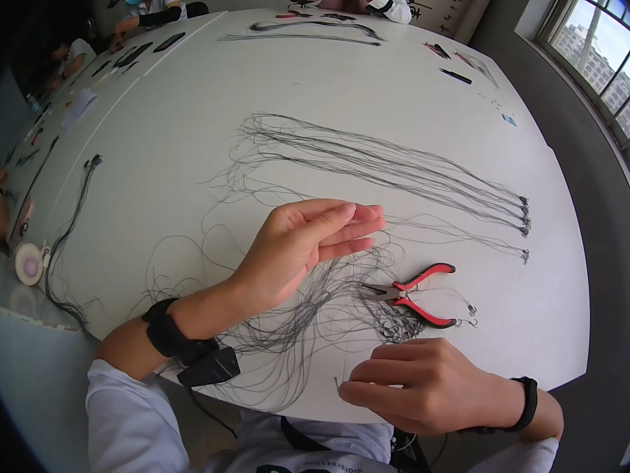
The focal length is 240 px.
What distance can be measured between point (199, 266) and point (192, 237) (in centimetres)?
4.3

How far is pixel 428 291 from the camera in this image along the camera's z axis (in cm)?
26.0

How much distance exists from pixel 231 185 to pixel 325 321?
0.205 metres

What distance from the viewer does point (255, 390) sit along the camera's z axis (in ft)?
0.711

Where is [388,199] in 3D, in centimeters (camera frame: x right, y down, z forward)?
(9.5, -4.9, 30.2)

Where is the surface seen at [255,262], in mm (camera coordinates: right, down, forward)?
(-44, 19, 174)

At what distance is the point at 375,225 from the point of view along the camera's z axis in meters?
0.217

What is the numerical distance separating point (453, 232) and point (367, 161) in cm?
15.6

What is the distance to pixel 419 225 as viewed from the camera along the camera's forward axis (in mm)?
292

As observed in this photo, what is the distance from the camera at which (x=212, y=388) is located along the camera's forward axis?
21.3 cm

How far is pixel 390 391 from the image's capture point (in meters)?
0.118

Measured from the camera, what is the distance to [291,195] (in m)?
0.297

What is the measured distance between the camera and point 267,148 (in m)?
0.326

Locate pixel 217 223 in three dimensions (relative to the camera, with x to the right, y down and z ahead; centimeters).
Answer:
(-12.2, -1.6, 28.5)

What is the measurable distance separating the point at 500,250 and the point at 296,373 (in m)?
0.327

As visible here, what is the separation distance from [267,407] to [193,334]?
0.117 metres

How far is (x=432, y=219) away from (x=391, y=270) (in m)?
0.097

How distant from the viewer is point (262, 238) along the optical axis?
0.184 m
